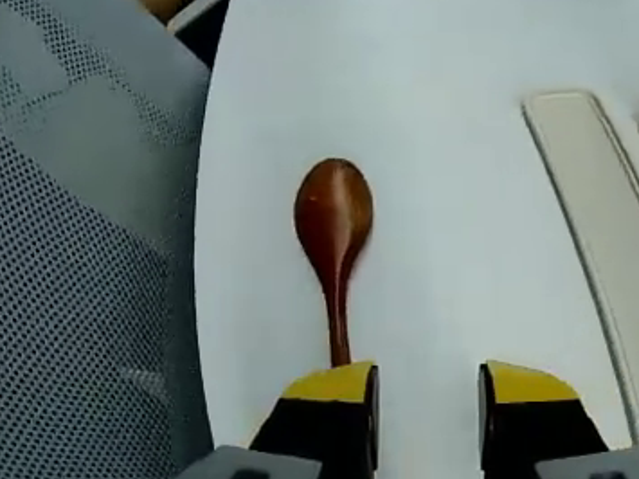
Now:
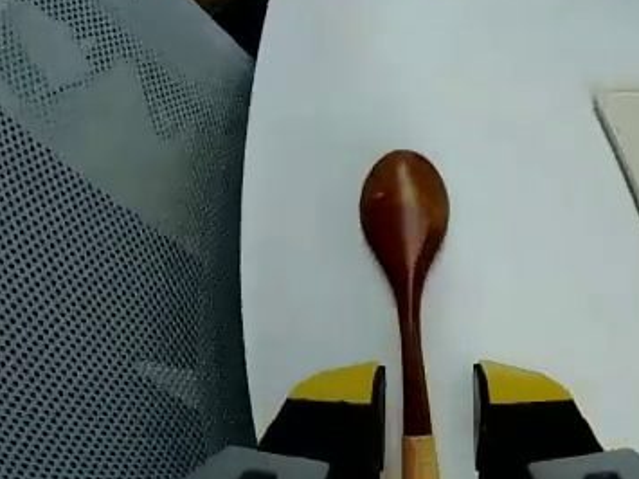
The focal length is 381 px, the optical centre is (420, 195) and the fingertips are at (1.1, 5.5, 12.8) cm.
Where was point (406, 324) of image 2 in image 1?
[334, 323]
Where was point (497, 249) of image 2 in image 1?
[420, 250]
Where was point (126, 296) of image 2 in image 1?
[101, 295]
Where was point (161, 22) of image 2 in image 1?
[125, 38]
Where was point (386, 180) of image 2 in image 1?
[319, 186]
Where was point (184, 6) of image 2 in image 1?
[145, 21]
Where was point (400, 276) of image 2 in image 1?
[329, 277]
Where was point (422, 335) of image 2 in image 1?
[348, 333]
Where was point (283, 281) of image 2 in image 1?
[231, 282]
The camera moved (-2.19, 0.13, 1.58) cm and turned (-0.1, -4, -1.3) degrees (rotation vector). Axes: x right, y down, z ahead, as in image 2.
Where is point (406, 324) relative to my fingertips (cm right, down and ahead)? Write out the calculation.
Same point in image 1: (334, 323)
Lens distortion: too large to triangulate
Depth ~ 14.6 cm
Right of the camera ~ -0.5 cm
Down from the camera ~ 5.2 cm
Offset = (right, down, depth) - fingertips = (-0.5, 5.2, 14.6) - (1.1, 5.5, 12.8) = (-1.6, -0.3, 1.8) cm
Between the fingers? no
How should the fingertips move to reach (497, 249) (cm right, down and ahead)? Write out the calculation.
Same point in image 1: (420, 250)
Lens distortion: small
Corrected for the turn = (420, 250) rotated by (0.1, 4, 1.3) degrees = (445, 250)
Parallax in x = 445 - 497 = -52 px
Pixels from centre = 445 - 420 = 25 px
Depth = (focal length * move right - pixels from centre * move ahead) / parallax = (381 * (-2.19) - 25 * 1.58) / (-52) = (-834.39 - 39.5) / (-52) = -873.89 / (-52) = 16.8 cm
Right of the camera = (x - centre x) * depth / focal length = (497 - 420) * 16.8 / 381 = 3.4 cm
Down from the camera = (y - centre y) * depth / focal length = (249 - 195) * 16.8 / 381 = 2.4 cm
Offset = (right, down, depth) - fingertips = (3.4, 2.4, 16.8) - (1.1, 5.5, 12.8) = (2.3, -3.1, 4.0) cm
Between the fingers? no
